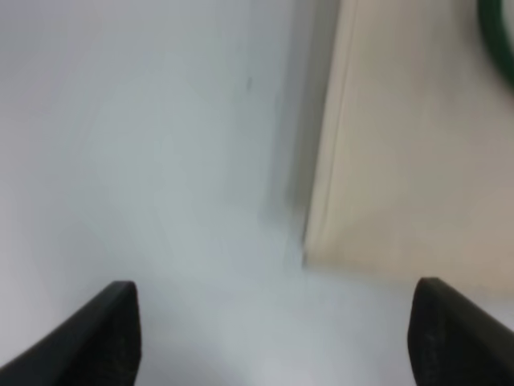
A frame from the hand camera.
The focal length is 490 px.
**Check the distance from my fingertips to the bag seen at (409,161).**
about 22.6 centimetres

